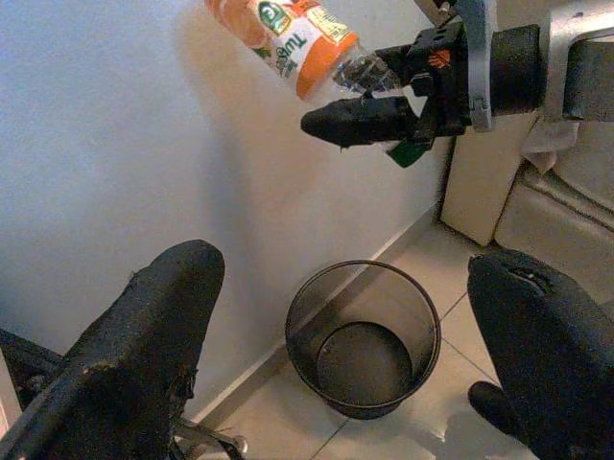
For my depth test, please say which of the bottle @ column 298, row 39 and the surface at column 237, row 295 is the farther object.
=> the surface at column 237, row 295
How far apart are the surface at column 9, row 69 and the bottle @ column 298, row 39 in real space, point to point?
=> 7.9 in
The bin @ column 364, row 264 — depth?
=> 30.8 in
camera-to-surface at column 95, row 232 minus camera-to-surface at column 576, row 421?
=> 12.3 in
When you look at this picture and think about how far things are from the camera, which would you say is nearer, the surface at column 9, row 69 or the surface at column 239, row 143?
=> the surface at column 9, row 69
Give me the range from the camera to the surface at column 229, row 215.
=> 19.4 in
